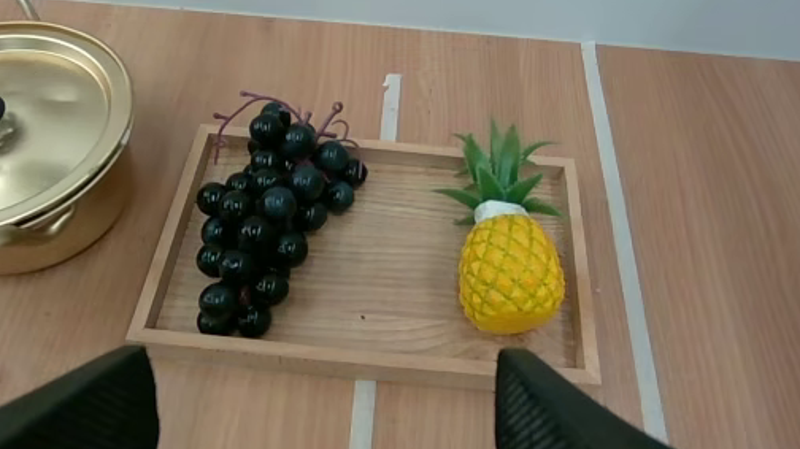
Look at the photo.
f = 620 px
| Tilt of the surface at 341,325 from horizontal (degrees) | 0° |
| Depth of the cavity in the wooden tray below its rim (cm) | 1.6 centimeters |
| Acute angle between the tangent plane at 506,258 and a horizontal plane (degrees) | 17° |
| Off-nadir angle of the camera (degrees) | 33° |
